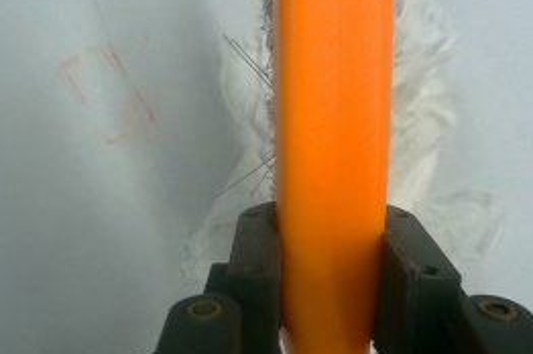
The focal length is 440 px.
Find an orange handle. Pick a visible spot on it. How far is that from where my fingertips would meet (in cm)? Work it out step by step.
Where the fingertips would meet: pixel (319, 240), depth: about 11.2 cm
Orange handle: pixel (334, 5), depth: about 7.9 cm
Ahead = object depth - fingertip depth = 7.9 - 11.2 = -3.3 cm
Right of the fingertips: about 0.0 cm
Down from the fingertips: about -4.4 cm
Total distance = sqrt(ahead^2 + right^2 + down^2) = sqrt((-3.3)^2 + 0.0^2 + (-4.4)^2) = 5.5 cm
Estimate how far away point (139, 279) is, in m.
0.19
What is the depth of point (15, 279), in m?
0.19
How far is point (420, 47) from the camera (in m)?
0.22
